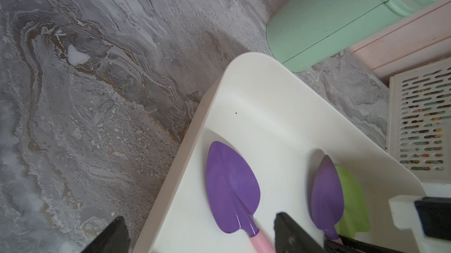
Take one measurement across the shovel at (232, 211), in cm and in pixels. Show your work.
Physical size ~ 5.5 cm
Edge pixels: (213, 216), (258, 205)
Apparent size = sqrt((258 - 213)**2 + (216 - 205)**2) = 46 px
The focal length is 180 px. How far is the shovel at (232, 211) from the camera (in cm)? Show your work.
Distance = focal length * physical size / apparent size = 180 * 5.5 / 46 = 21.5 cm
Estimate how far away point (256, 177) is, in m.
0.231
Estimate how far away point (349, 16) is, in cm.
19.9
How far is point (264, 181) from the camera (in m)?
0.234
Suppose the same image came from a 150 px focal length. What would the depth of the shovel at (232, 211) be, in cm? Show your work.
Distance = focal length * physical size / apparent size = 150 * 5.5 / 46 = 17.9 cm
